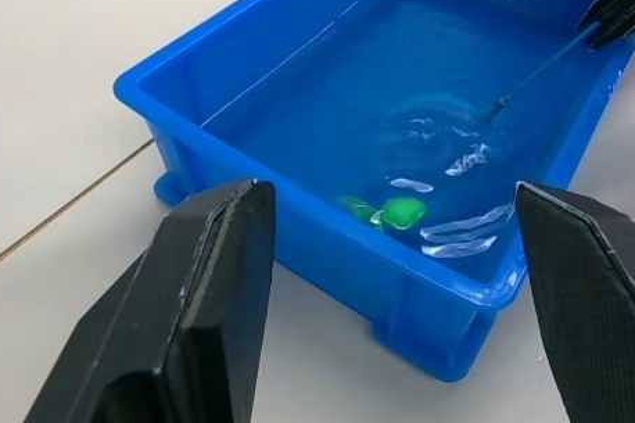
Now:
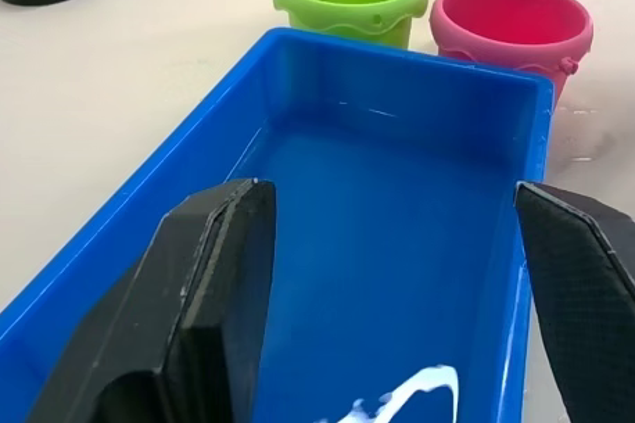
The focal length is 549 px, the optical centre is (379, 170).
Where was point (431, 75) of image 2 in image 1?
out of view
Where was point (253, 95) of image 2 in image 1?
out of view
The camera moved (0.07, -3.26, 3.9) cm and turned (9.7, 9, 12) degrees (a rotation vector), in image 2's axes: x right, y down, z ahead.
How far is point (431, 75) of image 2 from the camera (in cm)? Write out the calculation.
In image 1: out of view, so can't triangulate
Depth ~ 34.4 cm
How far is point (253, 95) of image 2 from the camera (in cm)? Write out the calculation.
In image 1: out of view, so can't triangulate
Depth ~ 34.1 cm
